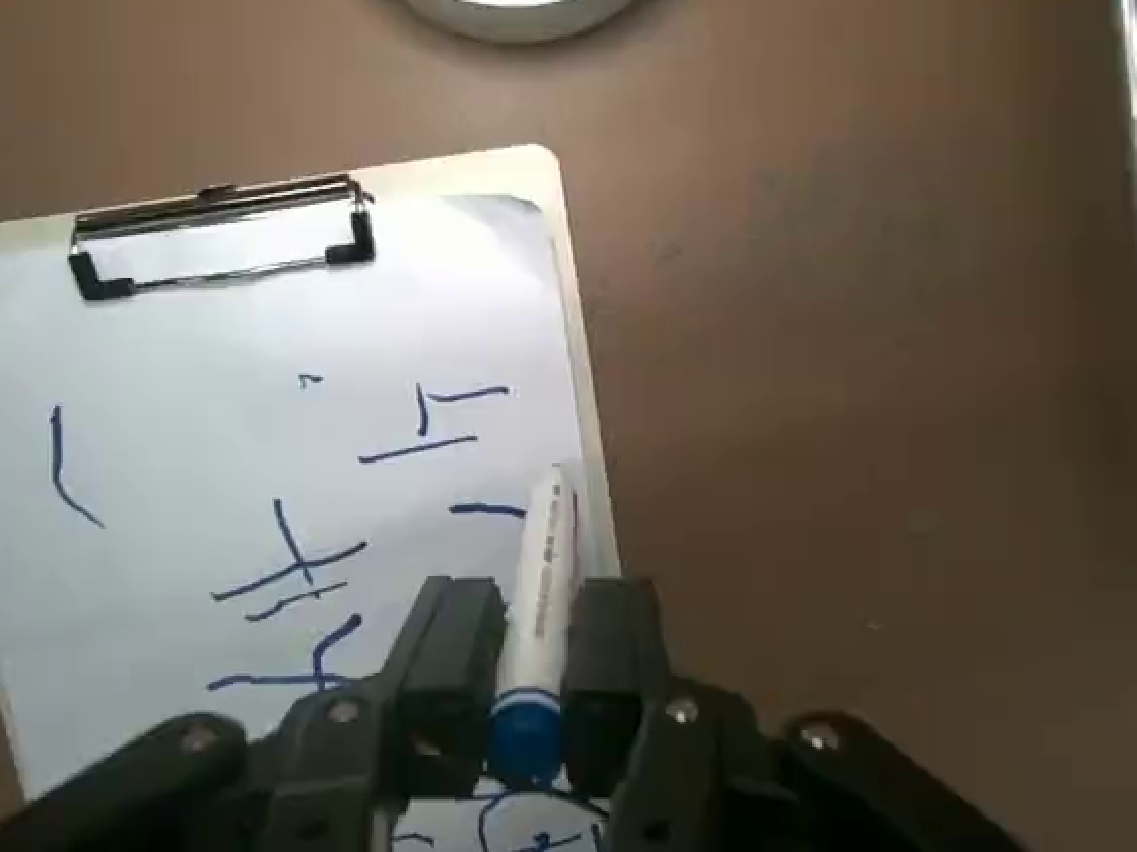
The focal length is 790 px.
The breadth of the metal clip at pixel column 220, row 234 is about 0.031 m.
The true length of the metal clip at pixel column 220, row 234, not its pixel size, is 0.096 m.
